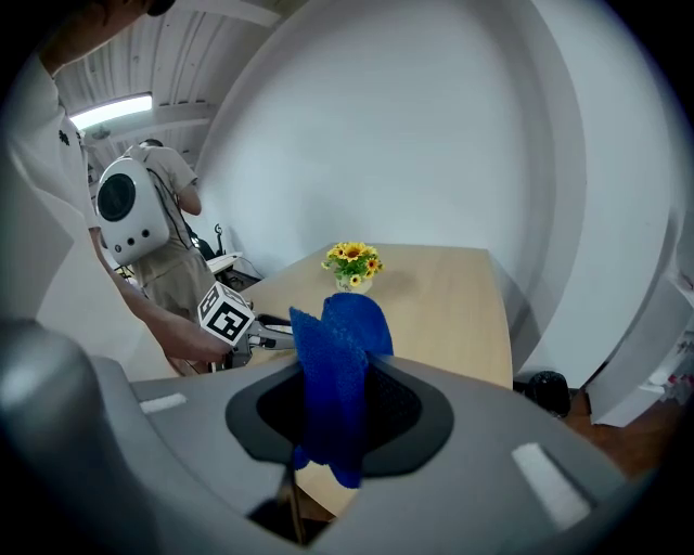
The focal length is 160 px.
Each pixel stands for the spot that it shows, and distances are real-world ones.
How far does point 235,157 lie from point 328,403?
2478 millimetres

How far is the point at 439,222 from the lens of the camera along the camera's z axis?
0.771m

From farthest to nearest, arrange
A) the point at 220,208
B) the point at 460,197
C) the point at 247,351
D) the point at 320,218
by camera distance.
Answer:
1. the point at 220,208
2. the point at 320,218
3. the point at 460,197
4. the point at 247,351

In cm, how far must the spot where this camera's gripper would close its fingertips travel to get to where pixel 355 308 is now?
3.3

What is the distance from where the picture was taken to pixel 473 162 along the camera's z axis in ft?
1.777

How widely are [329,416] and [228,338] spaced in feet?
0.840

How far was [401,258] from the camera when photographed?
2.492ft

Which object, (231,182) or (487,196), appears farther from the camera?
(231,182)

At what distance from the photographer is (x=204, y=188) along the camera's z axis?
2519mm

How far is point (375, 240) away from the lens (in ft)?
3.469

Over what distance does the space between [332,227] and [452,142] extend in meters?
0.931

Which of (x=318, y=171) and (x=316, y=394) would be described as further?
(x=318, y=171)

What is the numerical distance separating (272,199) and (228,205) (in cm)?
126.9

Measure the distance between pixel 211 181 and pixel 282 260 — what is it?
86.98 inches

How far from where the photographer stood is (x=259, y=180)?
1.452 m

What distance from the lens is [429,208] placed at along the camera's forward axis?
2.525 feet

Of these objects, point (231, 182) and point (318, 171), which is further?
point (231, 182)

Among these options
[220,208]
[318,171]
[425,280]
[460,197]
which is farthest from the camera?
[220,208]

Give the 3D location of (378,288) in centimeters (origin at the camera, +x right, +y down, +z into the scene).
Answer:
(11.2, 4.8, 56.2)

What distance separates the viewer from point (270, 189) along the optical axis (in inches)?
56.09

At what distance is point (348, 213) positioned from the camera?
1.084 meters

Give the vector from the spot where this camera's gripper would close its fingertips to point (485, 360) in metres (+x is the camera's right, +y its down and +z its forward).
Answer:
(0.281, 0.116, 0.139)

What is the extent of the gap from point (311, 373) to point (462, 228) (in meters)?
0.921

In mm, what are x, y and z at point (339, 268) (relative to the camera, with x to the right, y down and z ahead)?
(-22, -22, 530)

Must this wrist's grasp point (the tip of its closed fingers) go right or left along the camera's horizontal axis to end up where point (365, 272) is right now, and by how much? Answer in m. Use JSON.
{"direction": "right", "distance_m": 0.063}

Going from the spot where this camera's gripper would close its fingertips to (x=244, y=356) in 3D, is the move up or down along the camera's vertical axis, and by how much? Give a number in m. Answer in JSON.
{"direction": "down", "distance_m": 0.102}

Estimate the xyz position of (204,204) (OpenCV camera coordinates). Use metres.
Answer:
(-3.227, -1.605, 2.851)
